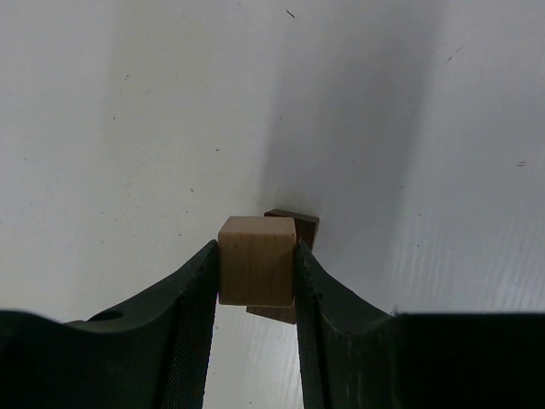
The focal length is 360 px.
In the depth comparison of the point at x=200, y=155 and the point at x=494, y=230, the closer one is the point at x=494, y=230.
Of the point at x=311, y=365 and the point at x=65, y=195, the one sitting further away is the point at x=65, y=195.
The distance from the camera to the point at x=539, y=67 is 8 inches.
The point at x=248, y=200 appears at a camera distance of 9 inches.
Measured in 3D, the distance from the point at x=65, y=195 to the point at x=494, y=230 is 11 inches.
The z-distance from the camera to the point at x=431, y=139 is 8 inches.
